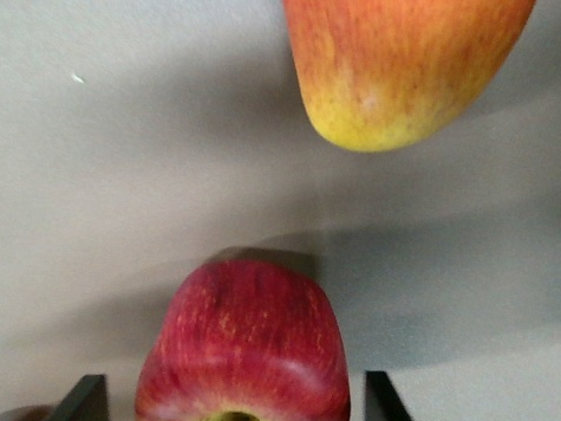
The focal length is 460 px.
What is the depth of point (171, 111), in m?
0.155
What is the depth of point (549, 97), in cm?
14.7
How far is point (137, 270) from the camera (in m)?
0.182
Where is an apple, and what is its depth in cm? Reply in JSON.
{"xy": [243, 393], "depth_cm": 12.4}
